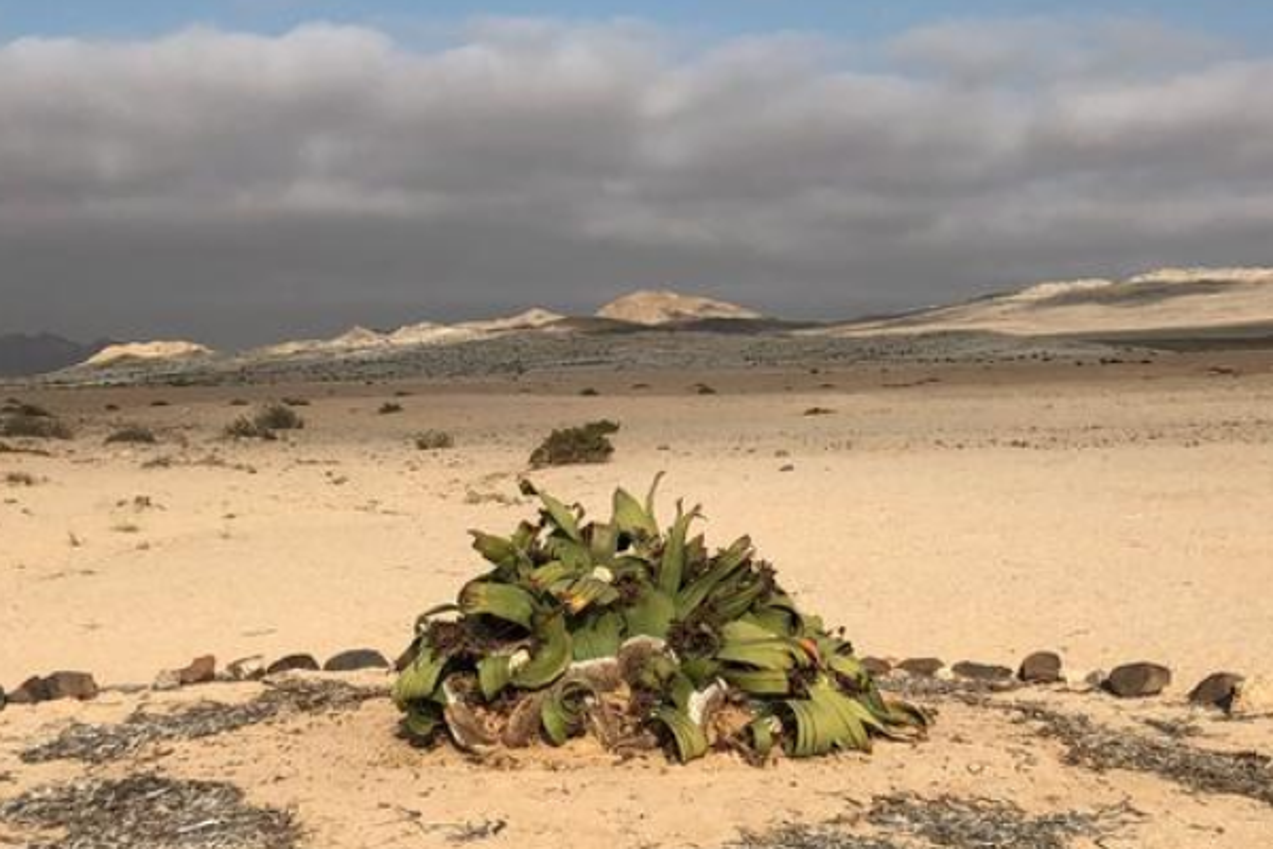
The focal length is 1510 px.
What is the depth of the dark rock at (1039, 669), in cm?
811.7
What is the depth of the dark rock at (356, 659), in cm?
864.1
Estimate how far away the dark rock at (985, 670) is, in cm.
825.0
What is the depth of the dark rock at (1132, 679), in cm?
775.2
